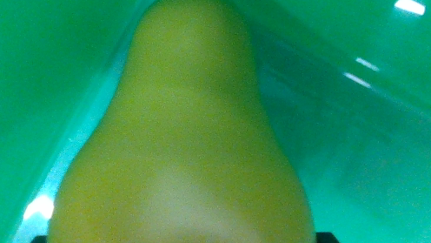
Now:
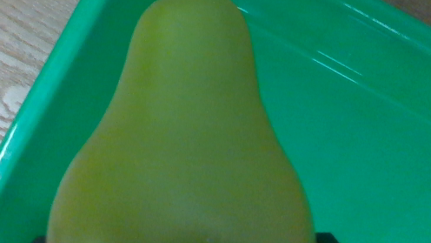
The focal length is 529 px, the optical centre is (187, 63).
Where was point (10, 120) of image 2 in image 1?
out of view
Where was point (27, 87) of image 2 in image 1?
out of view
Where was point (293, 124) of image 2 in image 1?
[357, 230]
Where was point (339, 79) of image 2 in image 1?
out of view
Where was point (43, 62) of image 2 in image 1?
out of view
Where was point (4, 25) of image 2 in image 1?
out of view
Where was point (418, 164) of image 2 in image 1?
out of view
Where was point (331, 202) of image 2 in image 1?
out of view
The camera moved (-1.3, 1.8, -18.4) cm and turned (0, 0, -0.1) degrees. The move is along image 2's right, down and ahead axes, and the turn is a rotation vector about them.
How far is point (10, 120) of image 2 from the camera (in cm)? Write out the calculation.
In image 1: out of view, so can't triangulate
Depth ≈ 39.4 cm
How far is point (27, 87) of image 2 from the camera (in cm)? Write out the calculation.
In image 1: out of view, so can't triangulate
Depth ≈ 39.0 cm
